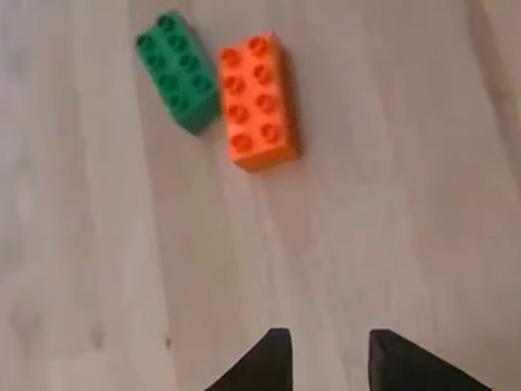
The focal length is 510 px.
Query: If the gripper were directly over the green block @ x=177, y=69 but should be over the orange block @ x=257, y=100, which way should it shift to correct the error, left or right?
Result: Right
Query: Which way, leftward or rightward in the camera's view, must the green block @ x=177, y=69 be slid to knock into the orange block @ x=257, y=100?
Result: Rightward
